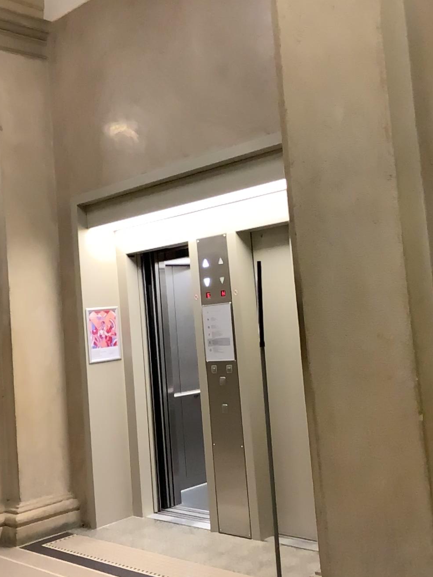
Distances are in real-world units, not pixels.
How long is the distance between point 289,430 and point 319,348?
1946 mm

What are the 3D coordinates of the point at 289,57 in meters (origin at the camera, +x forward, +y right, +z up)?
(3.10, 0.33, 1.04)

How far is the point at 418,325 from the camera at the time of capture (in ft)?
9.09

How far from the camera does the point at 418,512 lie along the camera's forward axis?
2.72 meters

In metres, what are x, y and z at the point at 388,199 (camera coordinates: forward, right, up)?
(2.81, 0.70, 0.36)

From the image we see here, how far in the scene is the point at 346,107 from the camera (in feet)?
9.58

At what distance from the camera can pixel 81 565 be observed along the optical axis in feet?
15.5

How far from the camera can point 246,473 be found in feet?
16.2

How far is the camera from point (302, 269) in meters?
3.10

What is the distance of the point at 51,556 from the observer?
5035 mm

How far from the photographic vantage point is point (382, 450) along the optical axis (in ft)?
9.38

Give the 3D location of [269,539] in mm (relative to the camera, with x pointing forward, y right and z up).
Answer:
(4908, 370, -1726)

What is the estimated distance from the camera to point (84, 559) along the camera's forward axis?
16.0 ft

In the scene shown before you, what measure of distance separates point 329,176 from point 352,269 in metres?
0.41
